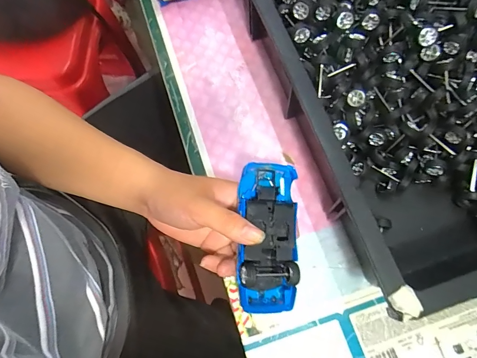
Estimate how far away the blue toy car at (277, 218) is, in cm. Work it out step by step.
Edges: (268, 163), (268, 313)
True size ~ 13.7 cm
Size in the image = 313 - 163 = 150 px
Focal length ~ 330 px
Distance = focal length * true size / size in the image = 330 * 13.7 / 150 = 30.1 cm
